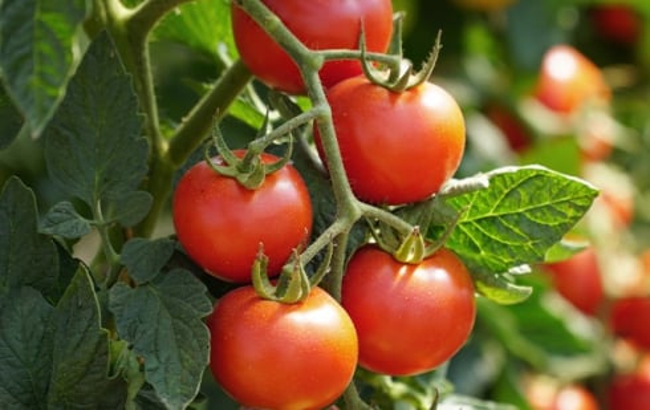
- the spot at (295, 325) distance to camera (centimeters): 62.2
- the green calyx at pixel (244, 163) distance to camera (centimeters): 63.4
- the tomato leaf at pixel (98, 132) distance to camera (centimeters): 66.9
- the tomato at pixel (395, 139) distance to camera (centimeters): 65.6
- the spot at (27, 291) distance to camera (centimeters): 65.2
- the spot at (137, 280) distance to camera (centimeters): 65.0
